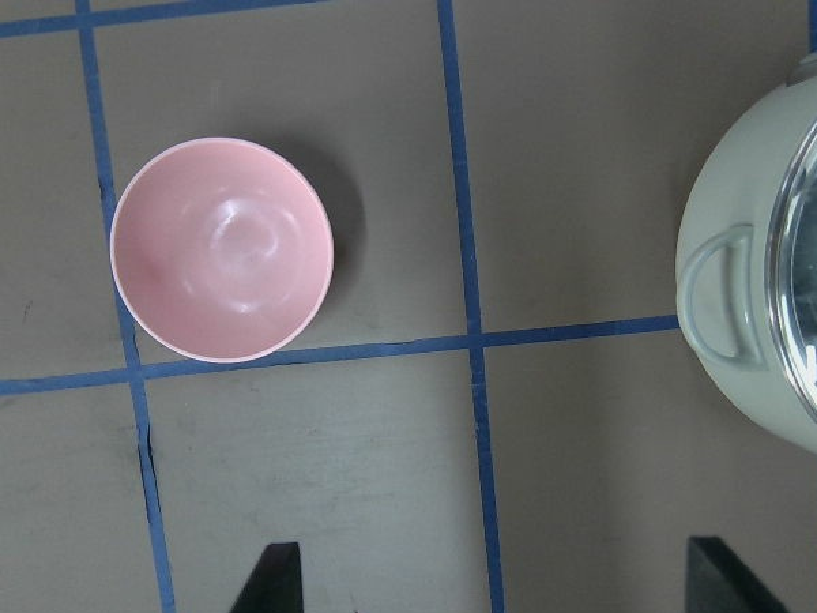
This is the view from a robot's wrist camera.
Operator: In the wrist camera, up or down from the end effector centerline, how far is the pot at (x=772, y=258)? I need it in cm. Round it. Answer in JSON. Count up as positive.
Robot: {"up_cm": 8}
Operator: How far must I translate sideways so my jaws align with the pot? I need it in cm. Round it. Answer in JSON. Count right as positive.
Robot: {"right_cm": 14}
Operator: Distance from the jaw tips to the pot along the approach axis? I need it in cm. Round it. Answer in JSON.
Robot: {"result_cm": 14}
